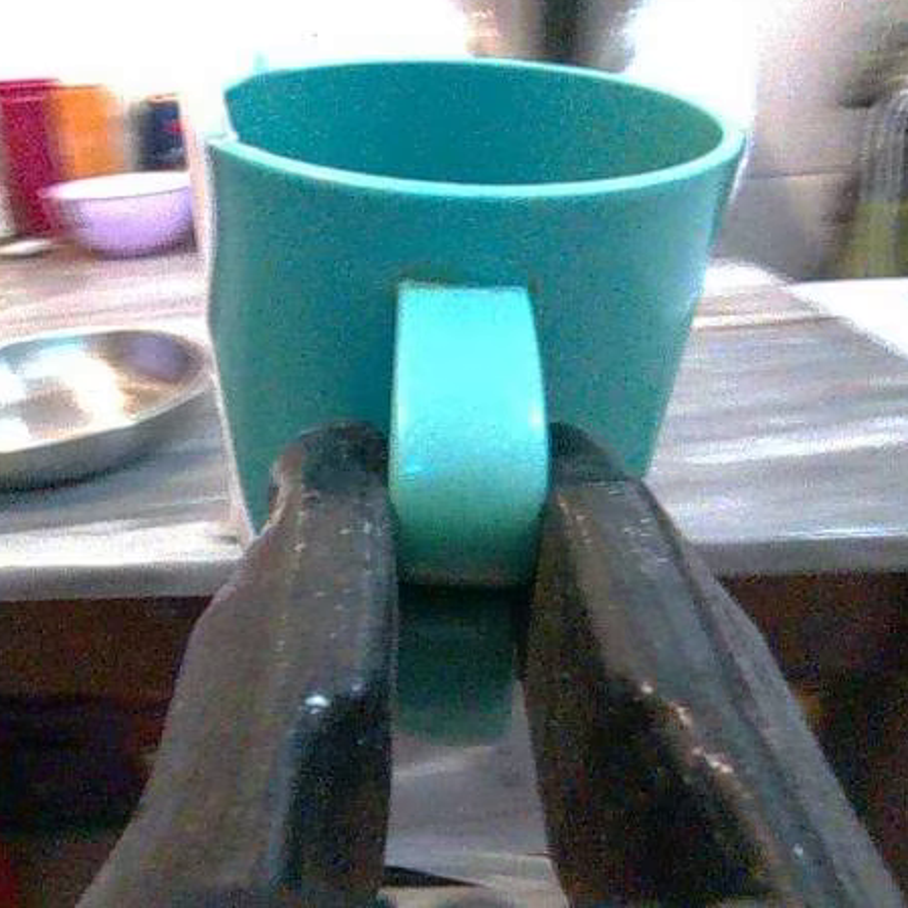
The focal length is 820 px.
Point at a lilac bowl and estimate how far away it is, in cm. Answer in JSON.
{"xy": [120, 215], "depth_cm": 74.0}
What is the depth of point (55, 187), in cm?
85.7
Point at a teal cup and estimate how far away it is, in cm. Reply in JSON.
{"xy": [462, 245], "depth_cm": 8.7}
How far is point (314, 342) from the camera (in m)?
0.10
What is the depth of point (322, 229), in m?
0.09
